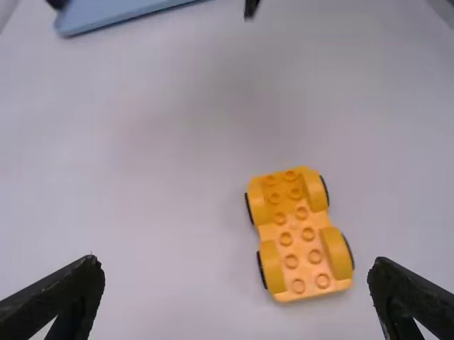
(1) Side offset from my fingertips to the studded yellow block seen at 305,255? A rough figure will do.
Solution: Roughly 0.05 meters right for the studded yellow block seen at 305,255.
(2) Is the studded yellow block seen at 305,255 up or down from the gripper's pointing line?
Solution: In the tool frame, the vertical direction toward the studded yellow block seen at 305,255 is down.
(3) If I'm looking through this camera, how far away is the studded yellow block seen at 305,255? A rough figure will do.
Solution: Close to 0.19 meters.
